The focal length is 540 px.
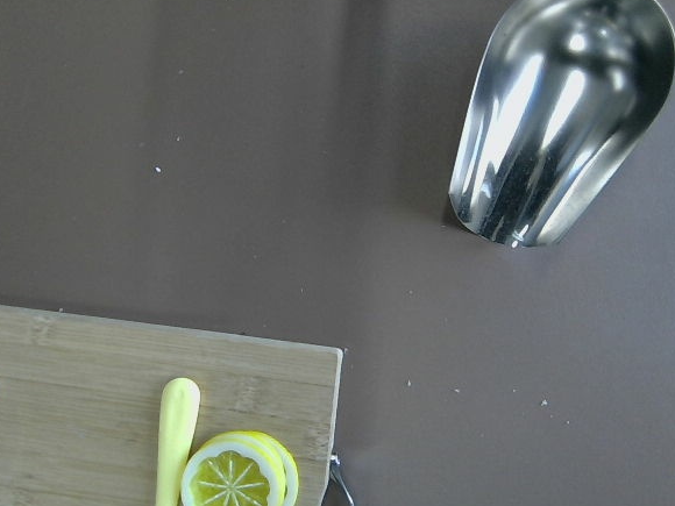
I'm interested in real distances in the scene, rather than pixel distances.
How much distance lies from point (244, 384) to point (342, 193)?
12.9cm

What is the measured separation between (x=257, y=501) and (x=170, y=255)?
0.16 meters

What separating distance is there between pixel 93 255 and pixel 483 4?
289 millimetres

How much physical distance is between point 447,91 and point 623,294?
16.0cm

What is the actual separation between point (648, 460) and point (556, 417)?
5.8 cm

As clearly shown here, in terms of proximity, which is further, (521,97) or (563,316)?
(563,316)

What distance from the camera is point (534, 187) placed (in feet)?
0.98

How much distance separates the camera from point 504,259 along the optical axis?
32.2 cm

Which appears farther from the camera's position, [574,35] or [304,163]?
[304,163]

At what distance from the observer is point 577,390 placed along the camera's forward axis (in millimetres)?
317

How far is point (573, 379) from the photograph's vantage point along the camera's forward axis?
318 mm

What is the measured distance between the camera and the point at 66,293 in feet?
1.15

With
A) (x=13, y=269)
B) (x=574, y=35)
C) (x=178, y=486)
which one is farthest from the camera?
(x=13, y=269)

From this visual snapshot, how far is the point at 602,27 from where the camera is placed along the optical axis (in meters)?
0.28

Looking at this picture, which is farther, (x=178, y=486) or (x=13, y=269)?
(x=13, y=269)

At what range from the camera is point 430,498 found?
1.070 ft

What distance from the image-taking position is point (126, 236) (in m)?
0.35

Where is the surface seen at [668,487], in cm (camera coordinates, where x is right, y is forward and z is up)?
(19.4, 31.2, -13.8)

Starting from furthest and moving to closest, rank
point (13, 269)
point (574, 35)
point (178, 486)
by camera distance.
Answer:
1. point (13, 269)
2. point (178, 486)
3. point (574, 35)

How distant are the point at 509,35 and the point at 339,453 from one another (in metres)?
0.26

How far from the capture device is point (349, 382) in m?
0.33

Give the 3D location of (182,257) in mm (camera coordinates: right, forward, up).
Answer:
(-98, 342, -3)

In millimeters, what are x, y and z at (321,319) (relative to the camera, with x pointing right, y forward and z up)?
(-10, 333, -41)
